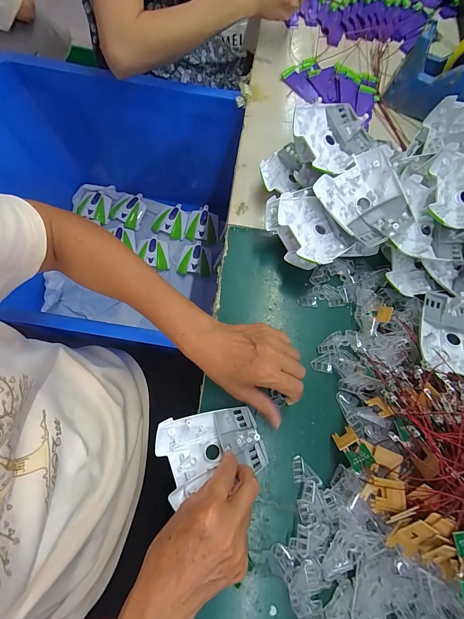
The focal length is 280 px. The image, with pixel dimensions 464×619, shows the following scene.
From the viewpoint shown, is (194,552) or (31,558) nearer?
(194,552)

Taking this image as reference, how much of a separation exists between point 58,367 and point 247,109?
1.593 feet

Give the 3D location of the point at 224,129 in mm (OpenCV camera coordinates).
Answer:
(-16, -379, 599)

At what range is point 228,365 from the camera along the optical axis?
29.3 cm

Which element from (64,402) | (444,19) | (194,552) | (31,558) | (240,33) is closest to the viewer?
(194,552)

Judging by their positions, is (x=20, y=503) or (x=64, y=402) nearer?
(x=20, y=503)

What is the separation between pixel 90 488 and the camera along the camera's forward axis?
0.332m

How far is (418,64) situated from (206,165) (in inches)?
17.92

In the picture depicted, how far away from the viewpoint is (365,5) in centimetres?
52.8

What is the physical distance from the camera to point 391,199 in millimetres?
348

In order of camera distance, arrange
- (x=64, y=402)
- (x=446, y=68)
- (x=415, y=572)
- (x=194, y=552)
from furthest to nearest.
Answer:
(x=446, y=68) → (x=64, y=402) → (x=415, y=572) → (x=194, y=552)

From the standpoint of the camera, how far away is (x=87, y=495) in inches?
12.93

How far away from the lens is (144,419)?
0.429 meters

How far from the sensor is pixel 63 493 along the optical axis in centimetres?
30.5

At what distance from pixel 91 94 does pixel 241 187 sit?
0.430 metres

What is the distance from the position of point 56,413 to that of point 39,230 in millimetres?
200

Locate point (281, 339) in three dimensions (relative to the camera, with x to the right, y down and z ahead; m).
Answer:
(0.056, 0.034, 0.321)

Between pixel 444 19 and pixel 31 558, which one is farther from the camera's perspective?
pixel 444 19

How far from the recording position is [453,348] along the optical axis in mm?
332

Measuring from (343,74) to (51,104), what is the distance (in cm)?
58.9

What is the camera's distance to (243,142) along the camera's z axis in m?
0.457

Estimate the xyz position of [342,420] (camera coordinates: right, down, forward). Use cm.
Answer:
(13.1, 13.2, 33.7)

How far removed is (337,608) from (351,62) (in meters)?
0.755
